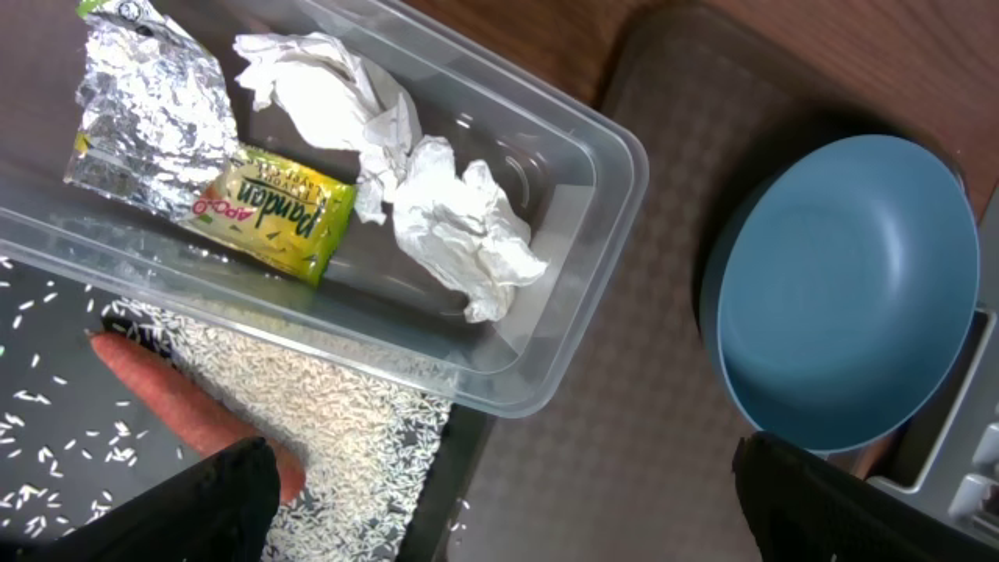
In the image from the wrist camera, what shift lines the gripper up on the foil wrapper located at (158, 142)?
Left: 164 mm; up: 26 mm
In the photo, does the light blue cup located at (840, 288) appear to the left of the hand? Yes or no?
No
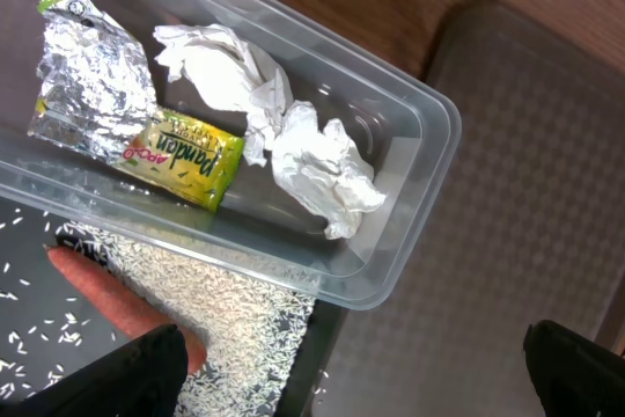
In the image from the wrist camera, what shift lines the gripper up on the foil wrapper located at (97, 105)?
Left: 164 mm; up: 26 mm
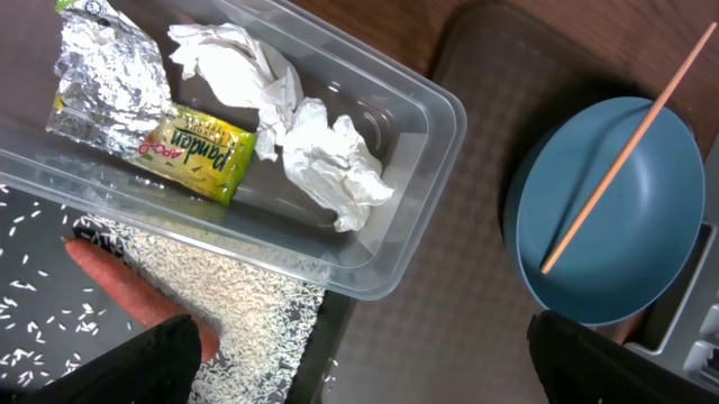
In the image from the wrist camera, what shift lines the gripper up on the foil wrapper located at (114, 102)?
Left: 164 mm; up: 26 mm
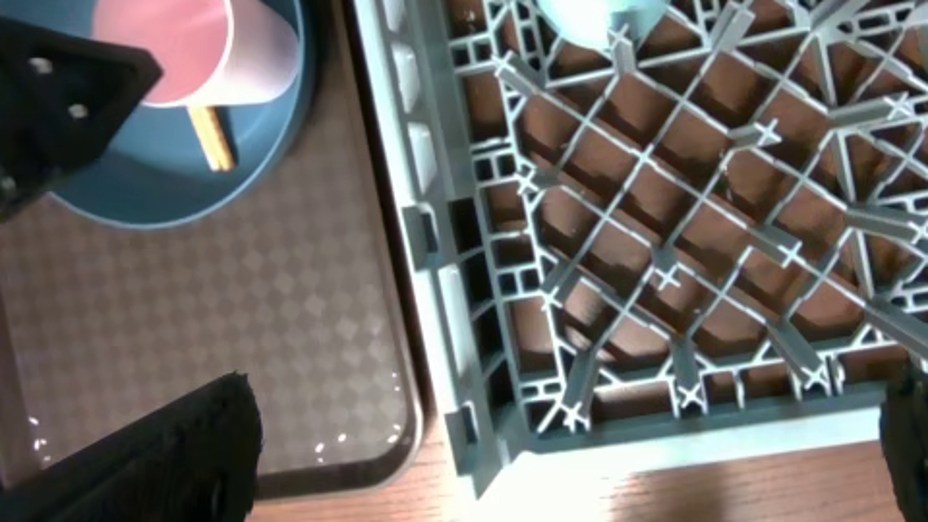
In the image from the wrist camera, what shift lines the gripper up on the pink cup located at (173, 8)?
Left: 199 mm; up: 26 mm
